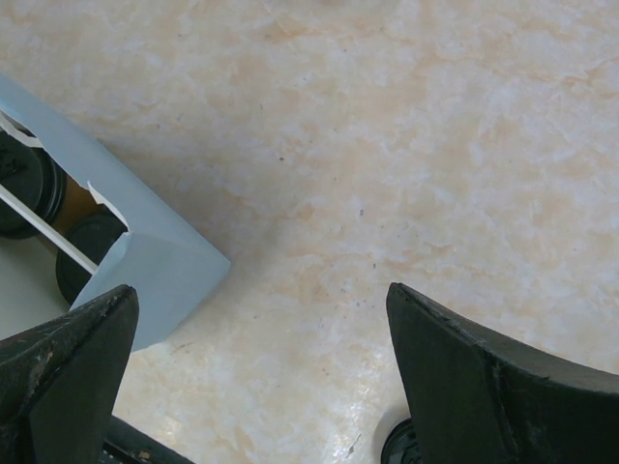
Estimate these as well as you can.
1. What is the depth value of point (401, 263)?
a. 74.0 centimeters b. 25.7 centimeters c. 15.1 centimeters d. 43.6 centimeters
d. 43.6 centimeters
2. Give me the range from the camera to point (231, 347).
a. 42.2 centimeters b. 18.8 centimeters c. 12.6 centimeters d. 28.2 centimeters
a. 42.2 centimeters
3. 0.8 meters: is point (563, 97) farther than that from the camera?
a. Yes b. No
b. No
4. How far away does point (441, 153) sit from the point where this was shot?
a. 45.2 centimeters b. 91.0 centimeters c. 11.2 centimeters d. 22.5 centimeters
a. 45.2 centimeters
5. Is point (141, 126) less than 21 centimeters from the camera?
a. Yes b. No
b. No
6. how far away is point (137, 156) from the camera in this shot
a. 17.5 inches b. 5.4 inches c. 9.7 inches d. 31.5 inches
a. 17.5 inches
